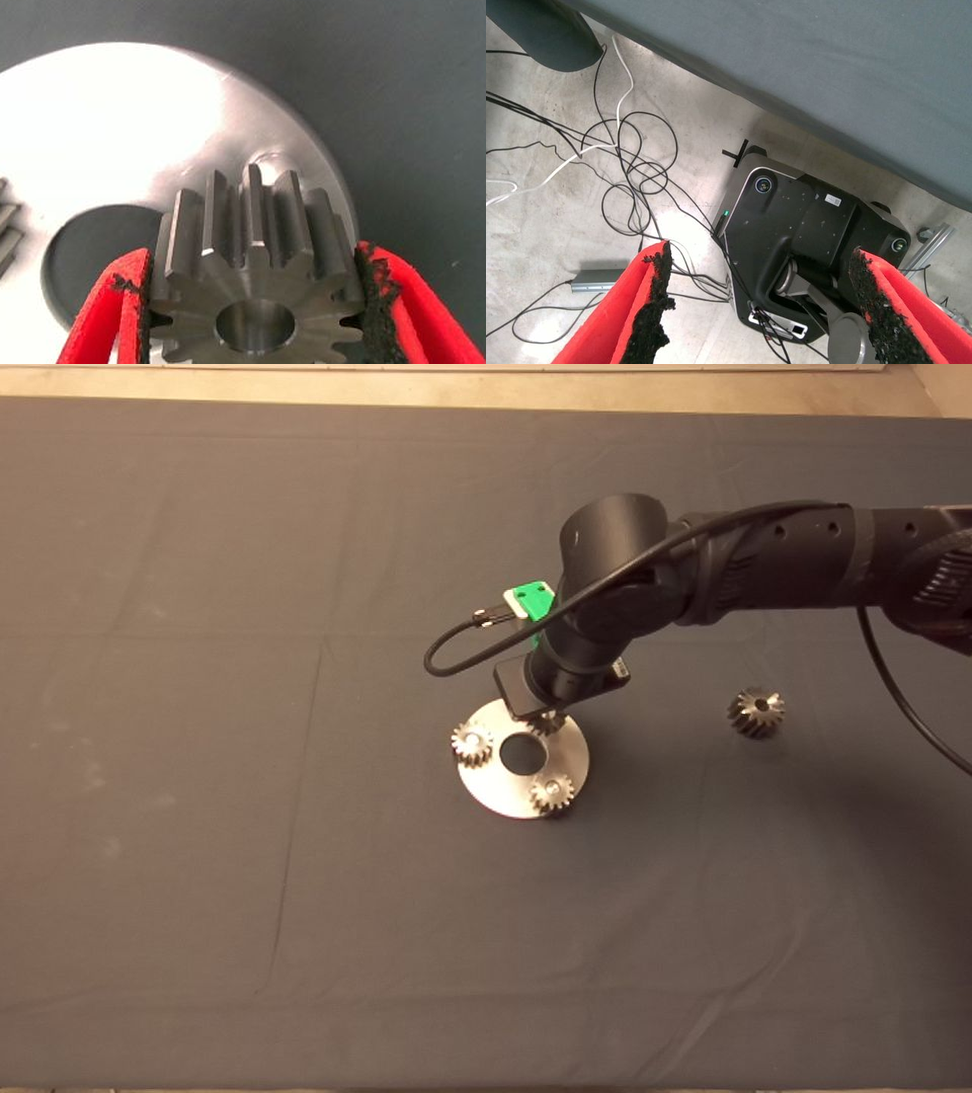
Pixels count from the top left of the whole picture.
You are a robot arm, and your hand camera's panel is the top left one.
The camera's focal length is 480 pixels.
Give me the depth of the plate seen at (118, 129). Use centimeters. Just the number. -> 12.9
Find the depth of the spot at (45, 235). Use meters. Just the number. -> 0.136
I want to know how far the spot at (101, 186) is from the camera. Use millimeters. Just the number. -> 135
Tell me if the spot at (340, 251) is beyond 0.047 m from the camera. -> Yes
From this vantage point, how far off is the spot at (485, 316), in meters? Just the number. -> 0.171
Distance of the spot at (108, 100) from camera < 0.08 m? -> No
